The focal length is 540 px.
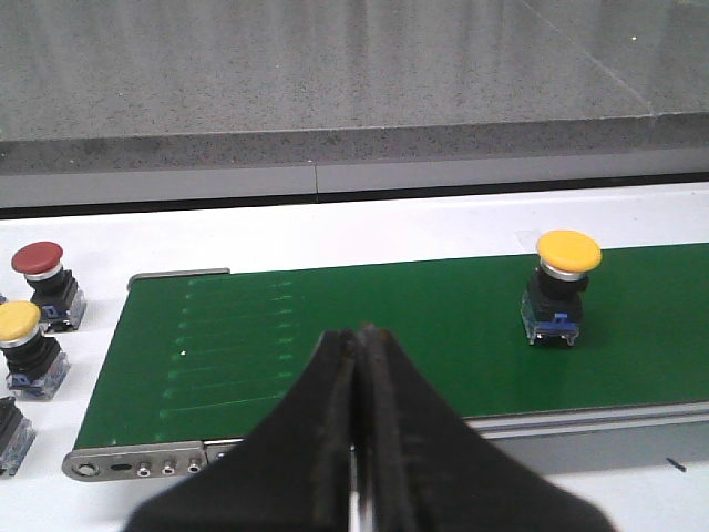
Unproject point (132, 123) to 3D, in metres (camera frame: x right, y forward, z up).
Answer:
(-0.240, 0.587, 0.127)

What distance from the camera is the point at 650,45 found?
0.781 meters

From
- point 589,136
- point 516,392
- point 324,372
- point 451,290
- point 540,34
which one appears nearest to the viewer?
point 324,372

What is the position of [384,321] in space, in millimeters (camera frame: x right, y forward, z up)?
(21, 394, -58)

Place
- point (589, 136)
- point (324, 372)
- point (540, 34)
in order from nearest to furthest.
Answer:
point (324, 372), point (589, 136), point (540, 34)

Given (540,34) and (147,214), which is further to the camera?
(540,34)

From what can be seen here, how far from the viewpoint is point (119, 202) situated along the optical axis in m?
0.625

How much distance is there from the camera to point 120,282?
530mm

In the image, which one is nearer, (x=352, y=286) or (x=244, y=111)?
(x=352, y=286)

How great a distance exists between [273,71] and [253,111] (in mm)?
120

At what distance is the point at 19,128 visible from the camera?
579 mm

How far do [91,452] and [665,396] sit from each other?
34.4 centimetres

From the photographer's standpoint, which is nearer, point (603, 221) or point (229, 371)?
point (229, 371)

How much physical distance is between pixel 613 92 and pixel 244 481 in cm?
69.3

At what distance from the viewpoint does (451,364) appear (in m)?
0.362

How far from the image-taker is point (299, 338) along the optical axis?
383 millimetres

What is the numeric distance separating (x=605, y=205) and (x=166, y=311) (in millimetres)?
495

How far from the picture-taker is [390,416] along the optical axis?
0.080 metres

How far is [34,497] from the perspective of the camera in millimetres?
364

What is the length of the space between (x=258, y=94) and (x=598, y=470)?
513 millimetres

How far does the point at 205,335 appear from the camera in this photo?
0.387 m

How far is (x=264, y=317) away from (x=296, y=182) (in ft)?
0.841

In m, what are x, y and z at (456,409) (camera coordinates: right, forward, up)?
(0.062, 0.333, -0.103)
